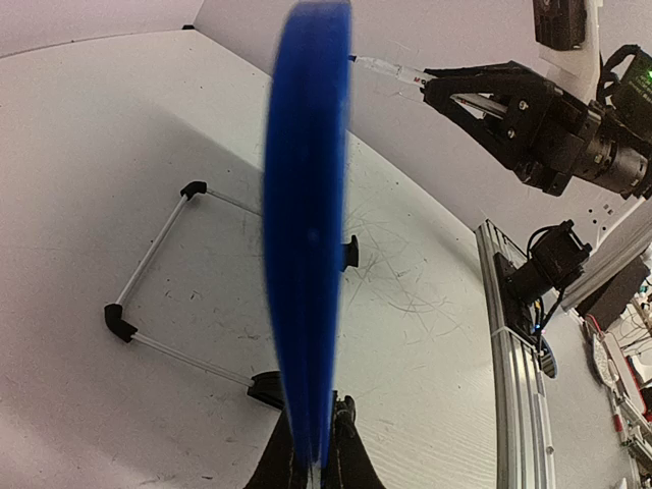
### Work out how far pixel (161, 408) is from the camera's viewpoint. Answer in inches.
roughly 7 inches

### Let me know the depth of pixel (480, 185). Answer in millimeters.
roughly 621 millimeters

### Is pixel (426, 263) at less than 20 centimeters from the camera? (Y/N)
N

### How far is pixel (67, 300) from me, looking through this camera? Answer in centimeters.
roughly 17 centimeters

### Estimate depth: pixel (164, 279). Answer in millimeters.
roughly 225 millimeters

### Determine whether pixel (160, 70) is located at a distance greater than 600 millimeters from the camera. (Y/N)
N

